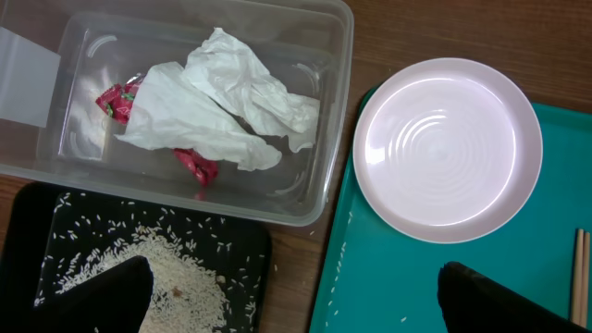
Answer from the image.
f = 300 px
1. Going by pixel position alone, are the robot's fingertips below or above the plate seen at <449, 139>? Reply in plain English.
The robot's fingertips appear below the plate seen at <449, 139> in the image.
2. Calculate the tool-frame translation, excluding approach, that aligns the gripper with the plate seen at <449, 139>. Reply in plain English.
You'd move 6.4 inches right and 1.7 inches down.
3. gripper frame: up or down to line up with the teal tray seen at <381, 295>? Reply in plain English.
Shift down.
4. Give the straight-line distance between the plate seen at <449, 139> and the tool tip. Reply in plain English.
About 11.3 inches.
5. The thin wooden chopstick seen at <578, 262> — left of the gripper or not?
no
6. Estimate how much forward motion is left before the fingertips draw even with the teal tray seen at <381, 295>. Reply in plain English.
About 6.2 inches, forward only.
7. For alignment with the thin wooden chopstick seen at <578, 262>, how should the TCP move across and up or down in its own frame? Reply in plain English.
You'd move 11.6 inches right and 6.0 inches down.
